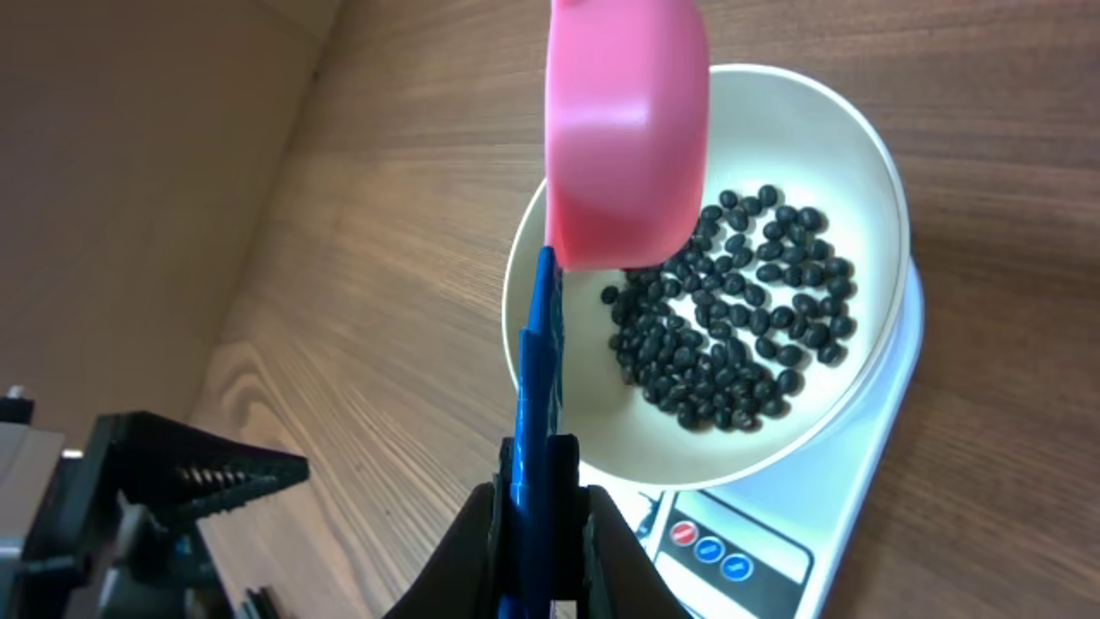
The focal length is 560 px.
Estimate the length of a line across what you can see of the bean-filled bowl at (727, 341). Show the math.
Physical span ≈ 15.1 cm
Edge pixels: (610, 475), (864, 118)
Span in pixels = √((864 - 610)² + (475 - 118)²) = 438 px
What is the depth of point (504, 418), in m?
0.394
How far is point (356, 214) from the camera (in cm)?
62.5
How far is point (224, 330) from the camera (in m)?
0.827
